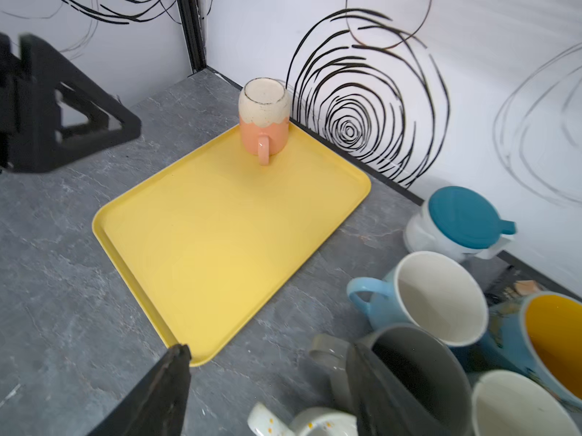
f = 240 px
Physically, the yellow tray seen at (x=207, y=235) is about 0.382 meters in length.
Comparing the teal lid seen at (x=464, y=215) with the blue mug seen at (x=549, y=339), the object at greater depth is the teal lid.
